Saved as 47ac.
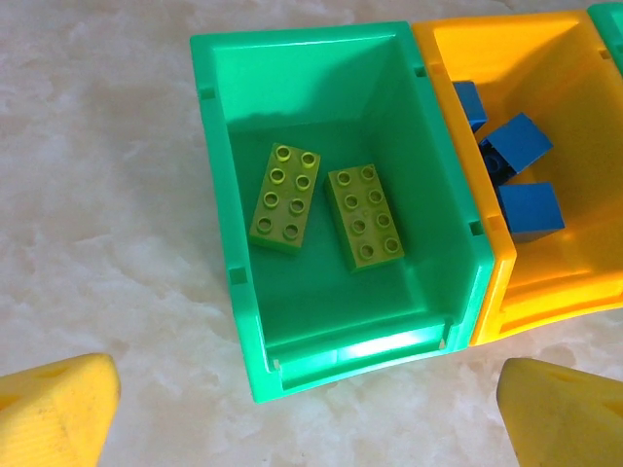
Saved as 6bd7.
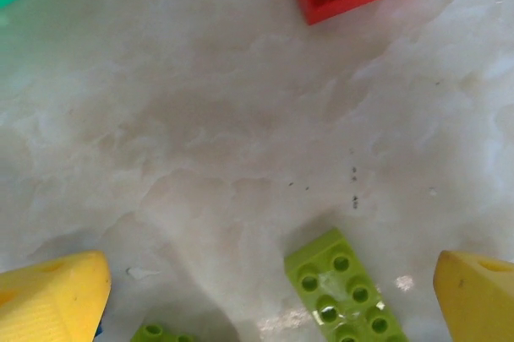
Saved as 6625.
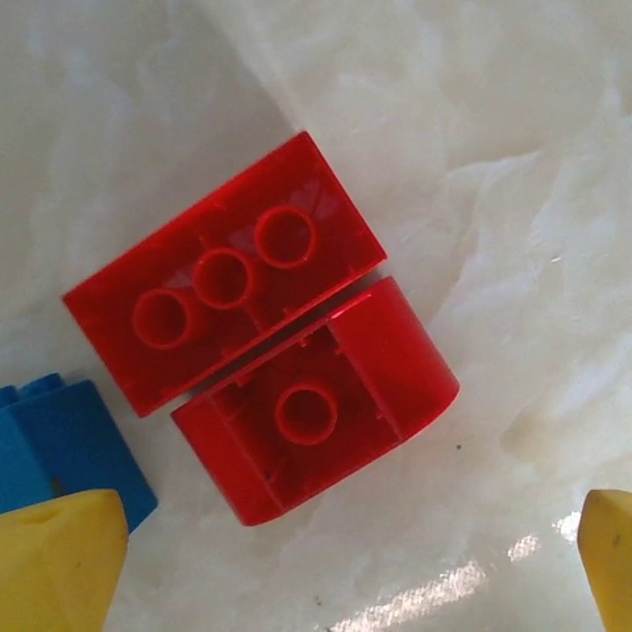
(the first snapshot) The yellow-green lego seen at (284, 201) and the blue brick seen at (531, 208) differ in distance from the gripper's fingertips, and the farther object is the blue brick.
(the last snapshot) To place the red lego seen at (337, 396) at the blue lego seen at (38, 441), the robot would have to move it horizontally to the left in the image.
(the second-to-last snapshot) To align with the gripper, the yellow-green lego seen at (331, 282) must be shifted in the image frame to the left.
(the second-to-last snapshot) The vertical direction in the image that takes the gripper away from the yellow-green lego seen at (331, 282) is up.
